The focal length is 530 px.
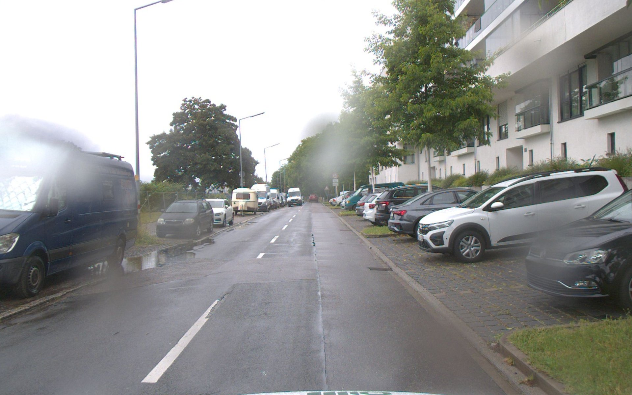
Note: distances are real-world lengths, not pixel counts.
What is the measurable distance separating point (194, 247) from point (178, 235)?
79 cm

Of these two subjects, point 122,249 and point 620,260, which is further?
point 122,249

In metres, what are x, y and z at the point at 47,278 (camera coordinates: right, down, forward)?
(-4.88, 1.43, 9.48)

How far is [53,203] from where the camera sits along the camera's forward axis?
9.54 m

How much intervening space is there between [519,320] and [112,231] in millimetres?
9762

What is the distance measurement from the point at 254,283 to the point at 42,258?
147 inches

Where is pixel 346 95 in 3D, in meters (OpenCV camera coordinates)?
(1.76, -6.50, 36.88)

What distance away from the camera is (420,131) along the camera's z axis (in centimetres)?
1787

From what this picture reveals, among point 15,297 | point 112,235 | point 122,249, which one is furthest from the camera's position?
point 122,249

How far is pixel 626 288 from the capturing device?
19.1ft

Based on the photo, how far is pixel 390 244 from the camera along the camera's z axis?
16638 mm

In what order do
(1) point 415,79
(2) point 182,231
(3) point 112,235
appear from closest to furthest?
(3) point 112,235, (1) point 415,79, (2) point 182,231

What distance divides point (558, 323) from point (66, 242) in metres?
8.66

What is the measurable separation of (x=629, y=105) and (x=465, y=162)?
23320mm

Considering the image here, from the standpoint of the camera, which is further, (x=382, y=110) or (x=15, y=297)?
(x=382, y=110)

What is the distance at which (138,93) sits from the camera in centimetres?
1995

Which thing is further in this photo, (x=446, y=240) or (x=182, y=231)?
(x=182, y=231)

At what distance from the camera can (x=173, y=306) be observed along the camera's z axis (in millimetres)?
7702

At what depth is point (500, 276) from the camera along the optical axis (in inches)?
366

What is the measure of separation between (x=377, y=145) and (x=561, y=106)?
12.4m

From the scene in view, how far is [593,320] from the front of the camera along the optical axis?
6.07m

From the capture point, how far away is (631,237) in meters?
6.03

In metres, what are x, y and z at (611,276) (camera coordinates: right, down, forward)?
(3.19, 0.86, 5.84)
